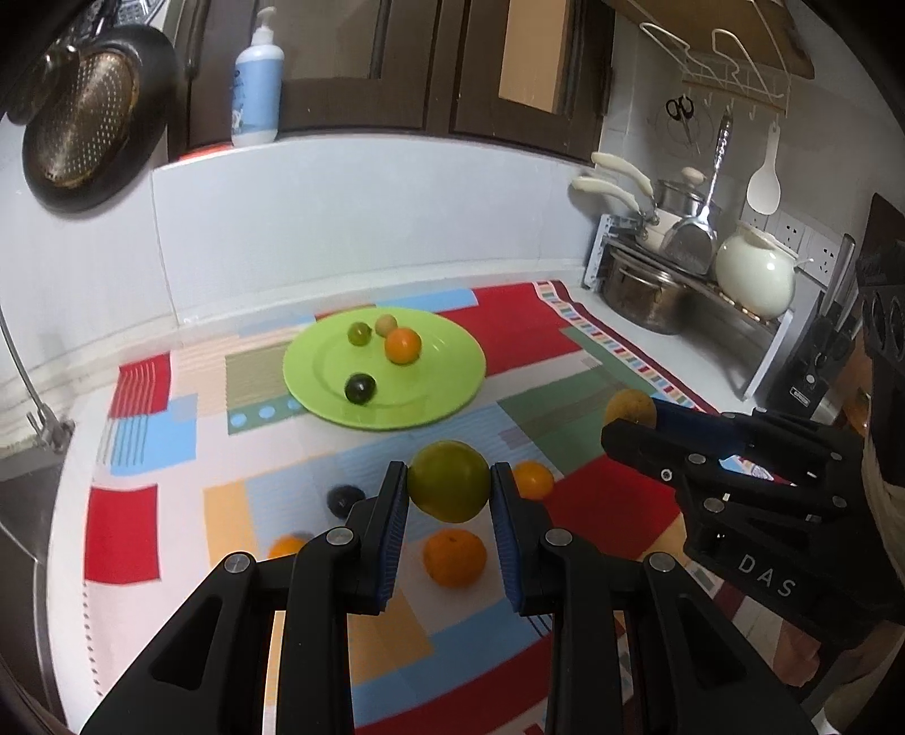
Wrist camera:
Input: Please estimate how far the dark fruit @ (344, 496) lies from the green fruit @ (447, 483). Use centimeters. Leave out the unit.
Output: 15.1
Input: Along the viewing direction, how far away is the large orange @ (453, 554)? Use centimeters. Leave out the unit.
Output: 19.2
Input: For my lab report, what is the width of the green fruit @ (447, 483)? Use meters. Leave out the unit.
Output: 0.027
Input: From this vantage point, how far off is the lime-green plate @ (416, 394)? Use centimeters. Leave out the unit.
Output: 34.7
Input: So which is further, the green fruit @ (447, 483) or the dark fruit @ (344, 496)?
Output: dark fruit
